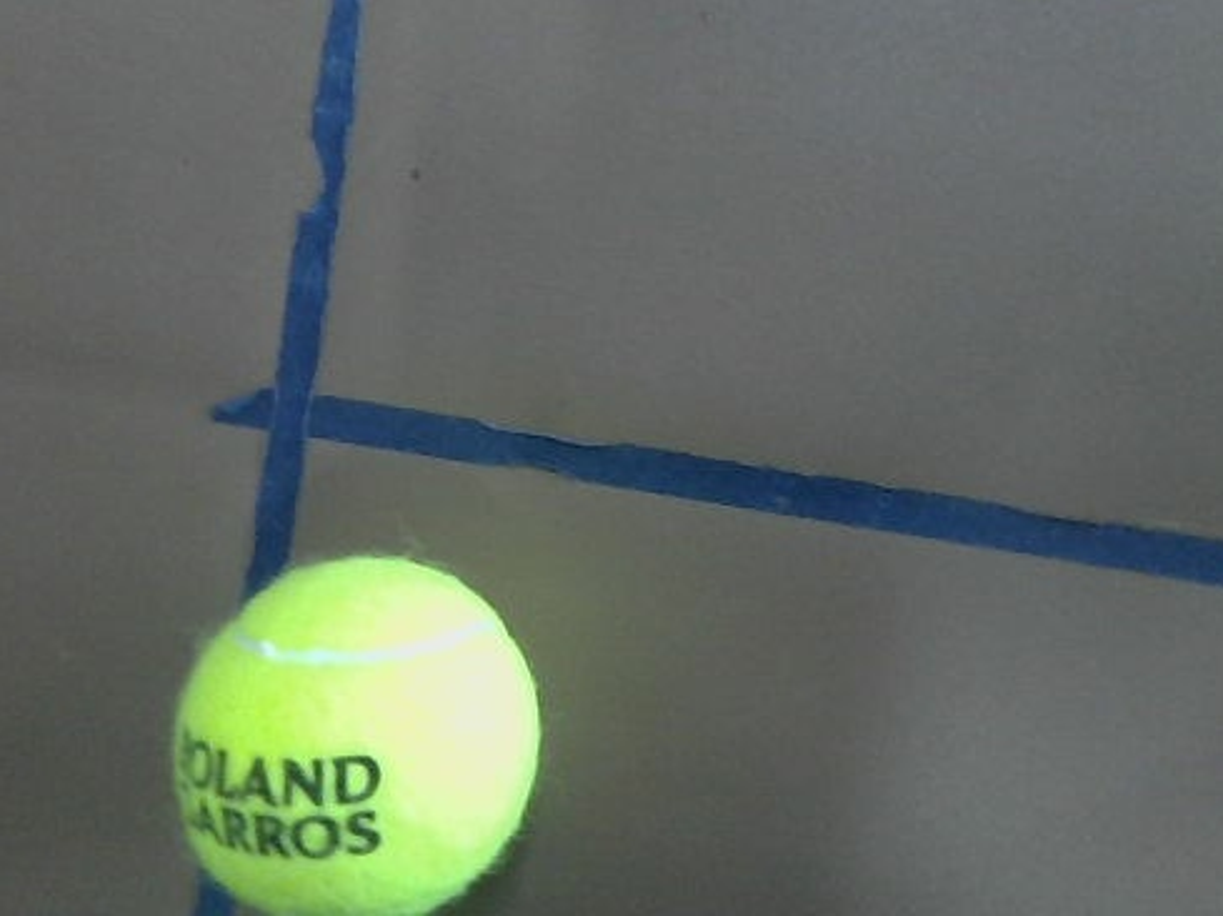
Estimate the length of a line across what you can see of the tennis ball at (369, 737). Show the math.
Real size ≈ 6.6 cm
Edge pixels: (176, 737), (538, 737)
Apparent size = 538 - 176 = 362 px
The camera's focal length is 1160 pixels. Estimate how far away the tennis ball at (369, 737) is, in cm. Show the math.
Distance = focal length × real size / apparent size = 1160 × 6.6 / 362 = 21.1 cm
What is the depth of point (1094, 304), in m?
0.251
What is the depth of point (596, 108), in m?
0.261
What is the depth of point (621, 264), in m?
0.260
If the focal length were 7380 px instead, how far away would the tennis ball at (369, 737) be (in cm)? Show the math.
Distance = focal length × real size / apparent size = 7380 × 6.6 / 362 = 134.6 cm
